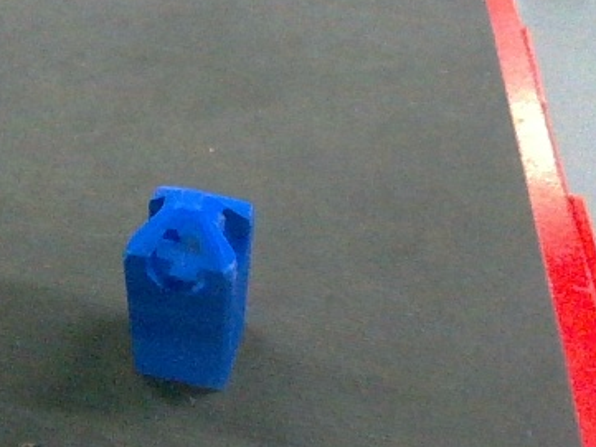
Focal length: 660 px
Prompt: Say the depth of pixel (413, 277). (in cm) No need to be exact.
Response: 38 cm

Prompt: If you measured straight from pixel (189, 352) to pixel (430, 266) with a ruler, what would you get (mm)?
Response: 168 mm

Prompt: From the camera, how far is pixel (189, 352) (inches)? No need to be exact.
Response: 11 in

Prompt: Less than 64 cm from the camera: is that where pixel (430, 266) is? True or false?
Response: true

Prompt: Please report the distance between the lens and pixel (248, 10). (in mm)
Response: 635 mm

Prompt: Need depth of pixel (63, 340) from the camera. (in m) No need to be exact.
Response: 0.32 m

